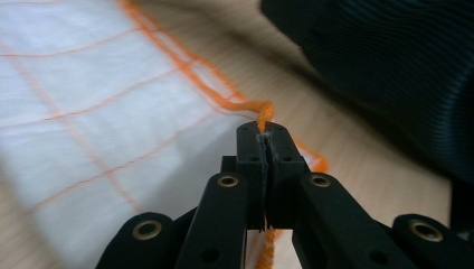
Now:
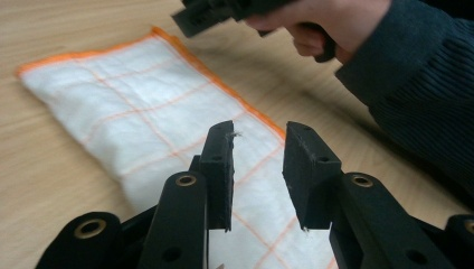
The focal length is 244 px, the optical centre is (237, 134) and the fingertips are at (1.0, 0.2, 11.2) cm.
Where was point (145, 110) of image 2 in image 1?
[30, 56]
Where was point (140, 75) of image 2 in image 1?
[35, 9]
